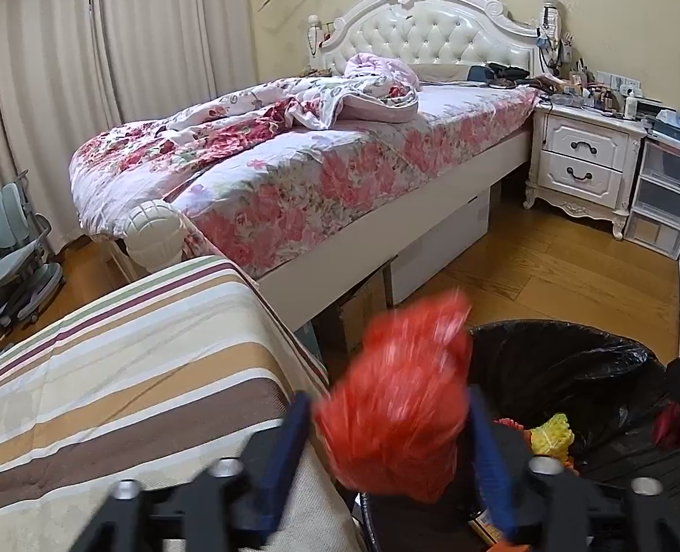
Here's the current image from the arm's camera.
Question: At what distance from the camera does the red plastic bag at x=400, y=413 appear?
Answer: approximately 0.086 m

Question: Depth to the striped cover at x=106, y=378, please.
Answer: approximately 0.199 m

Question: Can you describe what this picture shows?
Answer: A gripper holds a crumpled red plastic bag near a black-lined bin in a bedroom, with a striped cover in the foreground and a floral-covered bed behind.

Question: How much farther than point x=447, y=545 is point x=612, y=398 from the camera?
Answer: approximately 0.035 m

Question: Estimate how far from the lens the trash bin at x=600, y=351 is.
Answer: approximately 0.241 m

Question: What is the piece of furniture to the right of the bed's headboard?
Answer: It is a white nightstand with two drawers and a cluttered top.

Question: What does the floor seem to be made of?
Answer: The floor seems to be made of wooden boards.

